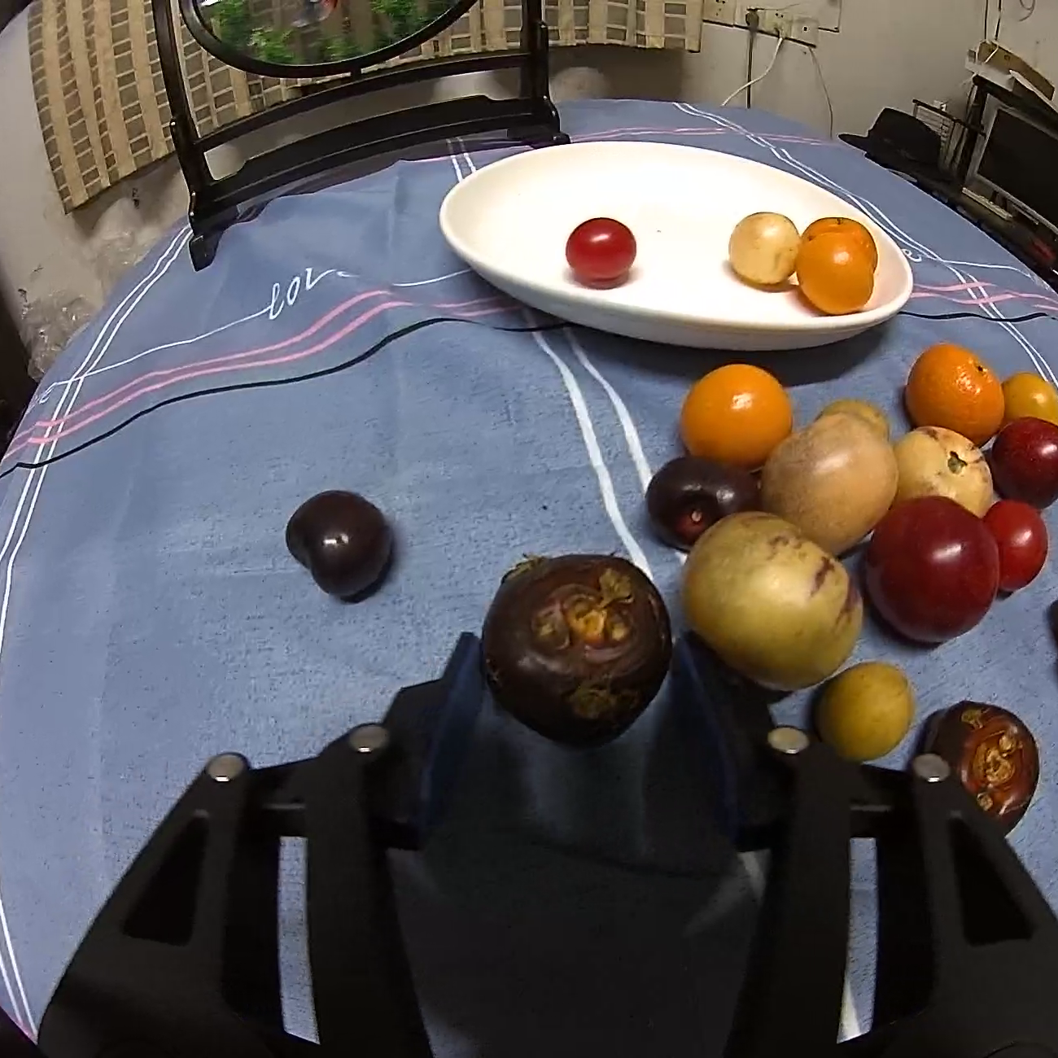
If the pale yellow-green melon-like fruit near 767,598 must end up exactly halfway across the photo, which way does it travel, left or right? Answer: Left
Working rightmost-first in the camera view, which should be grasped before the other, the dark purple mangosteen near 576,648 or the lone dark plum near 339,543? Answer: The dark purple mangosteen
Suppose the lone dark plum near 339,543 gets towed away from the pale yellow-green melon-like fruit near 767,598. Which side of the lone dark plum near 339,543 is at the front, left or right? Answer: Left
